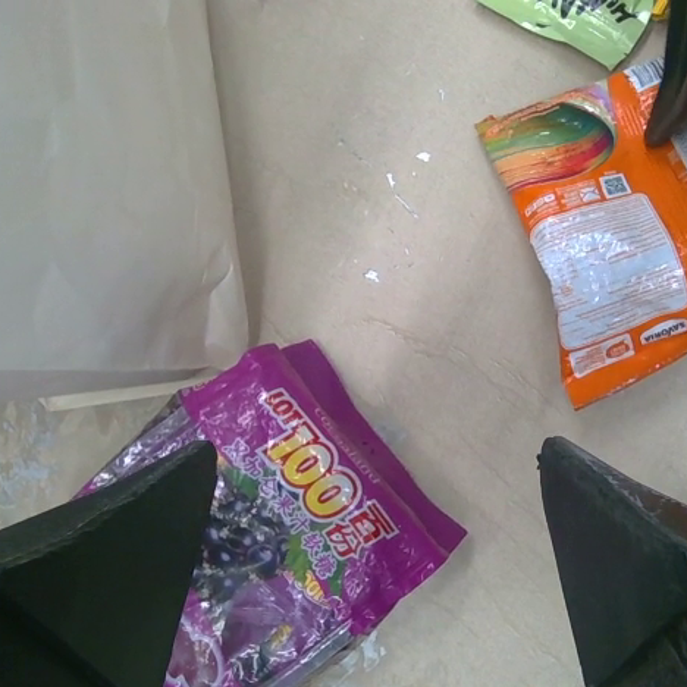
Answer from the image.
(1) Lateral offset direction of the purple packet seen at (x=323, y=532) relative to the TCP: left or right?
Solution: left
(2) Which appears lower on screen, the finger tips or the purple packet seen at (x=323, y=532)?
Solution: the purple packet seen at (x=323, y=532)
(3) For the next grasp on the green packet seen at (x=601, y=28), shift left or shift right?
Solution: right
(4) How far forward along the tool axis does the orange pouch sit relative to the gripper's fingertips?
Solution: 0.123 metres
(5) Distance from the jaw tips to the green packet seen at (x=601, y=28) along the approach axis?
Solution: 0.247 metres
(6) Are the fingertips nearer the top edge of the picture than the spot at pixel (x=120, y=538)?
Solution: yes
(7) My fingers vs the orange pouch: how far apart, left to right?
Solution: right by 0.121 metres
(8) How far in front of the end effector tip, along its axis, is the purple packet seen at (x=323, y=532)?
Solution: 0.028 metres
